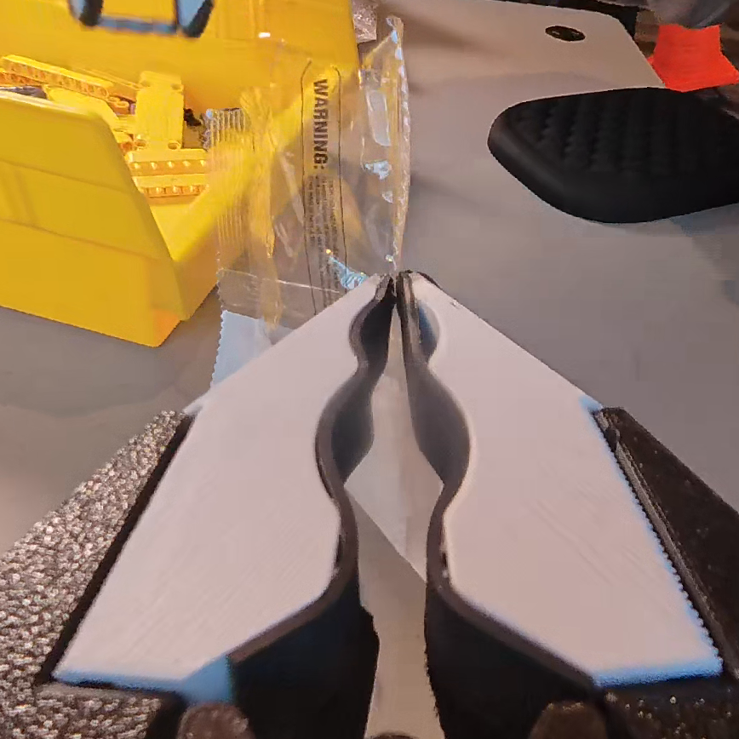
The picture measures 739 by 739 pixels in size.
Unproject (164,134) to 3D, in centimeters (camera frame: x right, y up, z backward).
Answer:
(-10.8, 12.6, -37.3)

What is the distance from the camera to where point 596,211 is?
36.8 cm

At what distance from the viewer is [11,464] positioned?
0.235 metres

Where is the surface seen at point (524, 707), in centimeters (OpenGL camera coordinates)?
(1.6, -3.5, -7.0)

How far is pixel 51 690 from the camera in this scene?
2.57 inches

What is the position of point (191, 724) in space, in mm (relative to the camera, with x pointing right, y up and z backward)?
(-15, -31, -61)

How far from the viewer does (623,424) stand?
0.094 metres

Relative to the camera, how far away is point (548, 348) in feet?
0.968

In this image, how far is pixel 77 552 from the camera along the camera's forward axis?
0.258ft

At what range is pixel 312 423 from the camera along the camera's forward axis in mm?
95

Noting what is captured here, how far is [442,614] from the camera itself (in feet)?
0.244

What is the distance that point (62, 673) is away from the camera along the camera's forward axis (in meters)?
0.067
